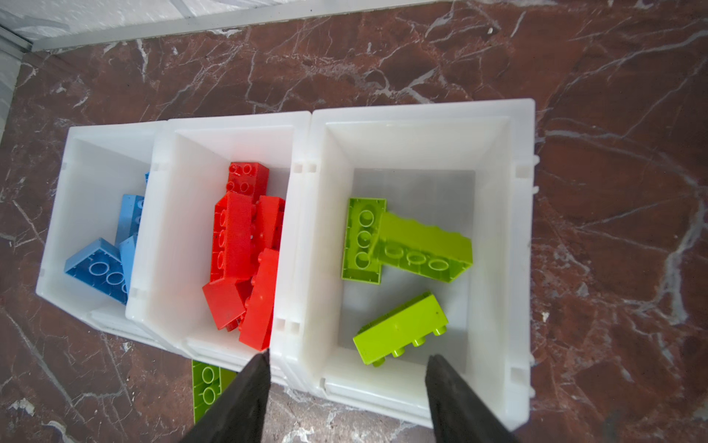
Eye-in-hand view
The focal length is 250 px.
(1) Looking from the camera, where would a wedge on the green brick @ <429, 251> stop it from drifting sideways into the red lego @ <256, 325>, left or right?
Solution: left
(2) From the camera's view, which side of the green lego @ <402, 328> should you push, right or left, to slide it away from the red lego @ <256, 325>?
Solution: left
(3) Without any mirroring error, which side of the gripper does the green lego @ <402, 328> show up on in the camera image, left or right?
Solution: right
